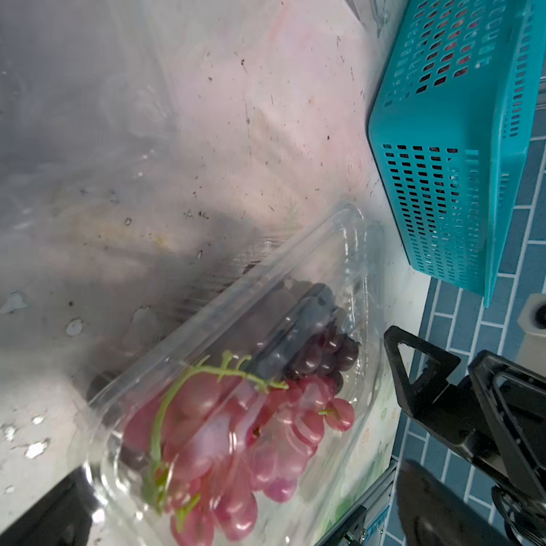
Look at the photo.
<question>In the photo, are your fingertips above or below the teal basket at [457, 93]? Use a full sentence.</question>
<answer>The fingertips appear below the teal basket at [457, 93] in the photo.</answer>
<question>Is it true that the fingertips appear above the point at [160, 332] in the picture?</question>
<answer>No.</answer>
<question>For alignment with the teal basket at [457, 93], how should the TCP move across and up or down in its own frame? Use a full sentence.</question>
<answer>The alignment correction needed for the teal basket at [457, 93] in the gripper's own frame is 0.153 m to the right and 0.108 m up.</answer>
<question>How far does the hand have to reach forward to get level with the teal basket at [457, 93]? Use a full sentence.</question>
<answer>The fingertips would come level with the teal basket at [457, 93] after a forward move of 0.195 m.</answer>
